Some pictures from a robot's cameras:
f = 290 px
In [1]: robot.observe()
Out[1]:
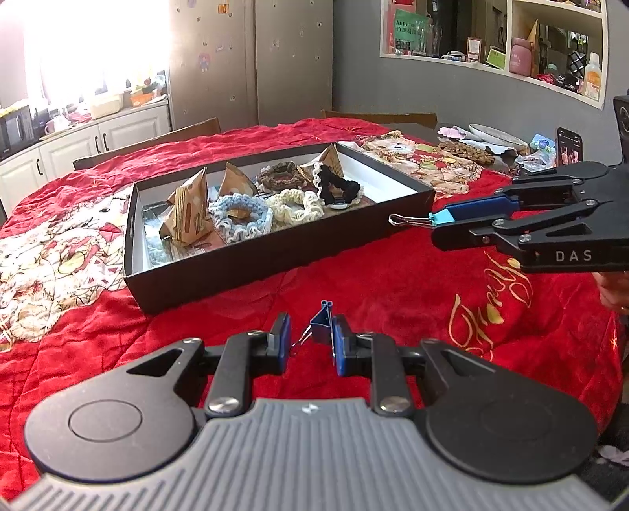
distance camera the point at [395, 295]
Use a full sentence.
The point at [395, 295] lies at roughly 9.1 in from the camera.
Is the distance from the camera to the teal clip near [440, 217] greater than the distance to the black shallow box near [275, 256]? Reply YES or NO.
NO
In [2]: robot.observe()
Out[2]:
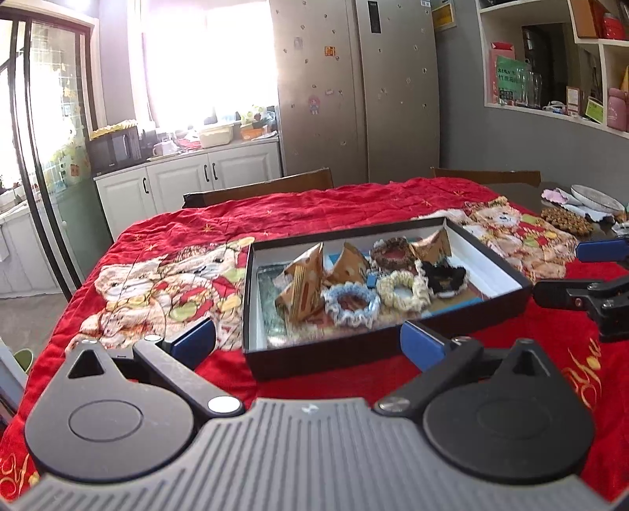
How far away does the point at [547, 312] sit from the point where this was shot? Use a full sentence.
From where the picture was taken, the point at [547, 312] is about 10.6 in away.
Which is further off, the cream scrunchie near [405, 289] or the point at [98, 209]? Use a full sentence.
Between the cream scrunchie near [405, 289] and the point at [98, 209], the more distant from the lens is the point at [98, 209].
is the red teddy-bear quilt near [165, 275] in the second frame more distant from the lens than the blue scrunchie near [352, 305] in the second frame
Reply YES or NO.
YES
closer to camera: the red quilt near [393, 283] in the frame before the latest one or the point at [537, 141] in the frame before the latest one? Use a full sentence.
Between the red quilt near [393, 283] in the frame before the latest one and the point at [537, 141] in the frame before the latest one, the one closer to the camera is the red quilt near [393, 283] in the frame before the latest one.
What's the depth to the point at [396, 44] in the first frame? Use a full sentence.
Measured from the camera, the point at [396, 44] in the first frame is 43.0 in away.
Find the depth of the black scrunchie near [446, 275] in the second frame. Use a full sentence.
The z-distance from the camera to the black scrunchie near [446, 275] in the second frame is 13.3 in.
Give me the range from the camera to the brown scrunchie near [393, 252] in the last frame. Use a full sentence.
Looking through the camera, the brown scrunchie near [393, 252] in the last frame is about 16.1 in away.
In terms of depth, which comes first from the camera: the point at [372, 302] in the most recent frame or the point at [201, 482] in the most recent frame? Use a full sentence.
Of the point at [372, 302] in the most recent frame and the point at [201, 482] in the most recent frame, the one in front from the camera's view is the point at [201, 482] in the most recent frame.
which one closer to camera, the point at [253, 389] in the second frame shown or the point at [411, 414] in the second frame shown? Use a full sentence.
Comparing the point at [253, 389] in the second frame shown with the point at [411, 414] in the second frame shown, the nearer to the camera is the point at [411, 414] in the second frame shown.
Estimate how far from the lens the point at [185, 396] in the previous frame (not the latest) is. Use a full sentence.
The point at [185, 396] in the previous frame (not the latest) lies at roughly 2.7 in from the camera.
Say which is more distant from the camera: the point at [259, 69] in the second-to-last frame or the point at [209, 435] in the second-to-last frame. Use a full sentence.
Given the point at [259, 69] in the second-to-last frame and the point at [209, 435] in the second-to-last frame, the farther one from the lens is the point at [259, 69] in the second-to-last frame.
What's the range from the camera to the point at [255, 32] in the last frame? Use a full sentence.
Looking through the camera, the point at [255, 32] in the last frame is about 68.7 in away.
